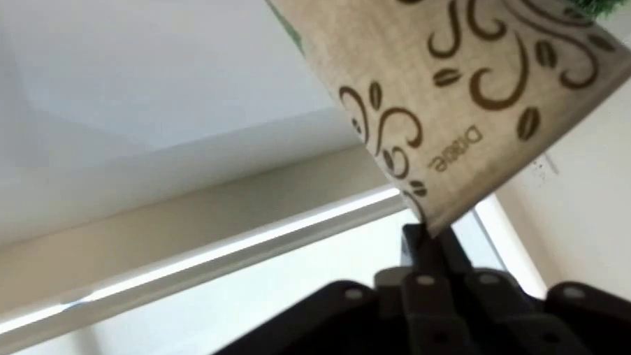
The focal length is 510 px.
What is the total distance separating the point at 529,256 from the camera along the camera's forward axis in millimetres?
1151

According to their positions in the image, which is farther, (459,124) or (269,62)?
(269,62)

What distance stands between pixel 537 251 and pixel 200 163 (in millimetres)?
785

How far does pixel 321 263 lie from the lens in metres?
1.103

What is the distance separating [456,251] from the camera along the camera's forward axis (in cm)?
14.1

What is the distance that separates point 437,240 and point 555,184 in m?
1.059

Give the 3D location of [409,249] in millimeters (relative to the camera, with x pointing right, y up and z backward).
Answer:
(28, -22, -153)

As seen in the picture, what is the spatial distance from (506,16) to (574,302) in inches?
2.86

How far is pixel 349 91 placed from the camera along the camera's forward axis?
15.6 cm

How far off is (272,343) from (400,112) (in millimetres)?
77

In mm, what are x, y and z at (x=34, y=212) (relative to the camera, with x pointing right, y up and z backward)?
(-422, -54, -785)

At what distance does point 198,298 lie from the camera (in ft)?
3.260

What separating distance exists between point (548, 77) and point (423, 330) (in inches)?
2.85

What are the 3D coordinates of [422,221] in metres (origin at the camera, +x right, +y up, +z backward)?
(0.032, -0.013, -0.152)

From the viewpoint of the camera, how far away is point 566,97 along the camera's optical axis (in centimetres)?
12.4

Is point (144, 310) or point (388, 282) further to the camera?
point (144, 310)

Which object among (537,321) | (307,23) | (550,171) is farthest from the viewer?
(550,171)

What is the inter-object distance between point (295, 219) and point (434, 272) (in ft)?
3.016

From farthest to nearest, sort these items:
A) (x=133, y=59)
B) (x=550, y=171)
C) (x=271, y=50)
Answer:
(x=550, y=171)
(x=271, y=50)
(x=133, y=59)

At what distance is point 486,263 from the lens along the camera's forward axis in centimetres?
121.4

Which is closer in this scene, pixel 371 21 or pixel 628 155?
pixel 371 21

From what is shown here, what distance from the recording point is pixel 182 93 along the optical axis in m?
0.650

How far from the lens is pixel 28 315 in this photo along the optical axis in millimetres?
852
